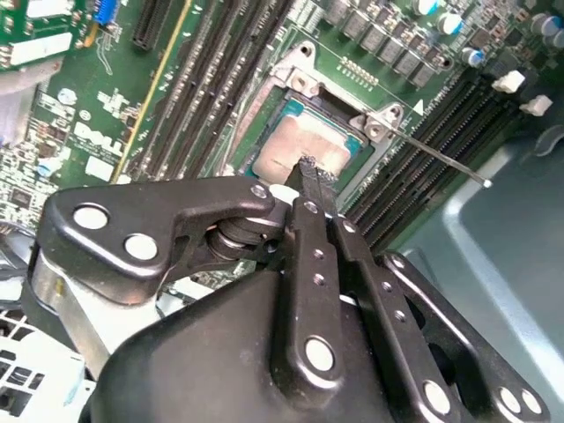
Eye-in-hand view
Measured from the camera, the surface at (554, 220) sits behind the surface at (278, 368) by 3.7 in.
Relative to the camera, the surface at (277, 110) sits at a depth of 7.1 in.
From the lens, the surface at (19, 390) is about 8.6 in away.
